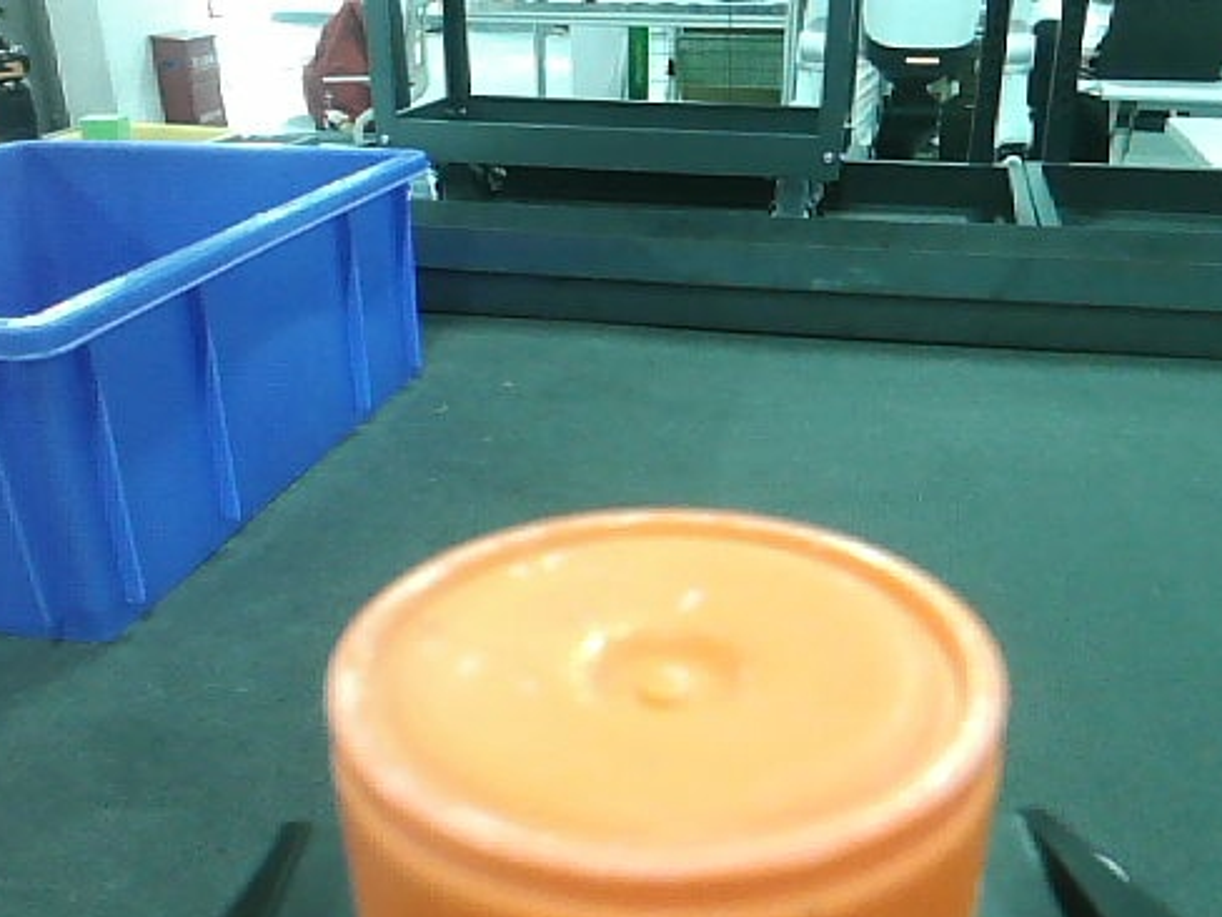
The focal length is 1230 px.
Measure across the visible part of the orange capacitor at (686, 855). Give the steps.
Real span ≈ 4.1 cm
Edges: (346, 855), (985, 855)
Span in pixels = 985 - 346 = 639 px
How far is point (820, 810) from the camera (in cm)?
7.2
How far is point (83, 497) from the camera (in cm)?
58.8
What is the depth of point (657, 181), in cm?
180.2
